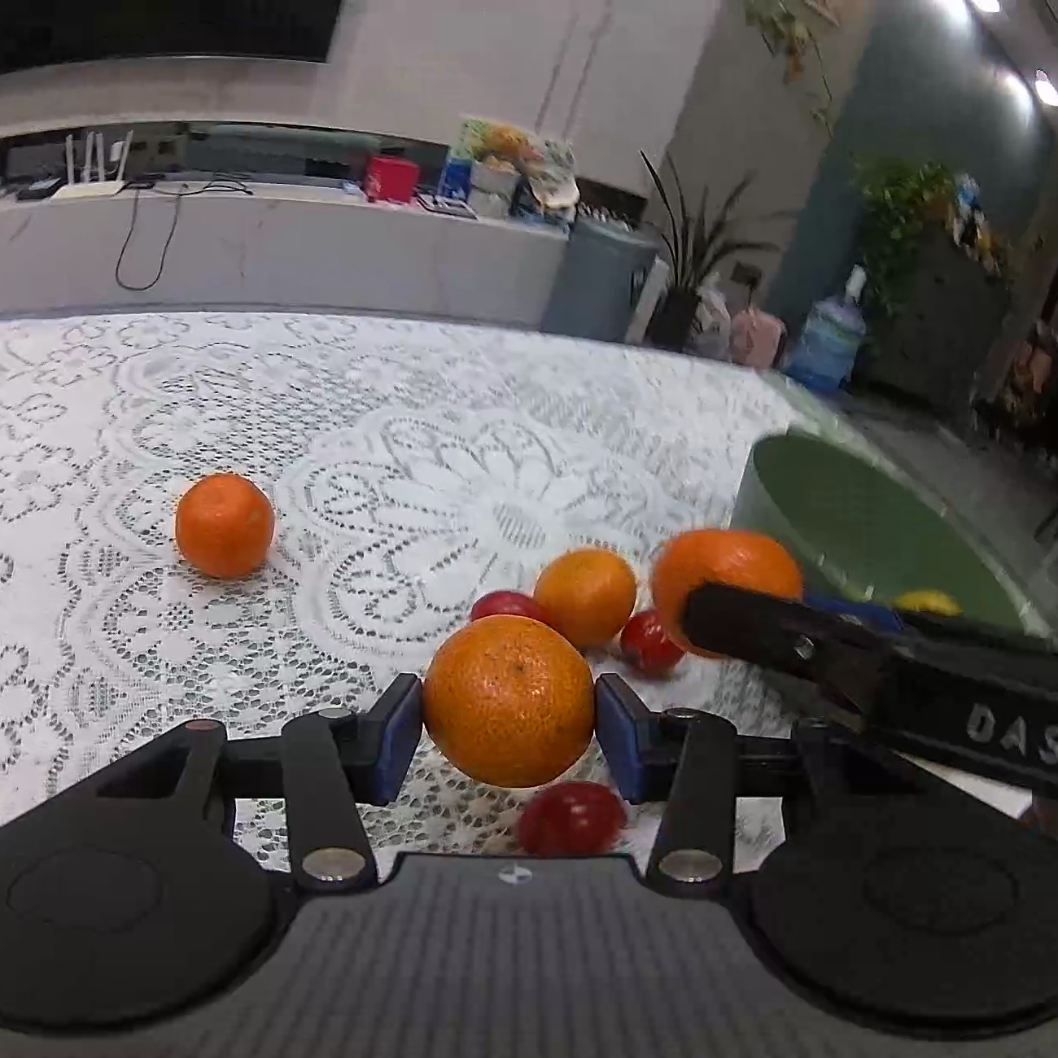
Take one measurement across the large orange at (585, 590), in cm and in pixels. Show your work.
Real size ~ 4.1 cm
Edge pixels: (555, 560), (622, 627)
Apparent size = sqrt((622 - 555)**2 + (627 - 560)**2) = 95 px
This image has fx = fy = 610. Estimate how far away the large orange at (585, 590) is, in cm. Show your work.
Depth = focal length * real size / apparent size = 610 * 4.1 / 95 = 26.3 cm
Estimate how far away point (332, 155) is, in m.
1.49
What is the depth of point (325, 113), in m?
1.36
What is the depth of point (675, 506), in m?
0.39
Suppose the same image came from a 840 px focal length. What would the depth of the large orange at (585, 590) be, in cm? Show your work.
Depth = focal length * real size / apparent size = 840 * 4.1 / 95 = 36.3 cm
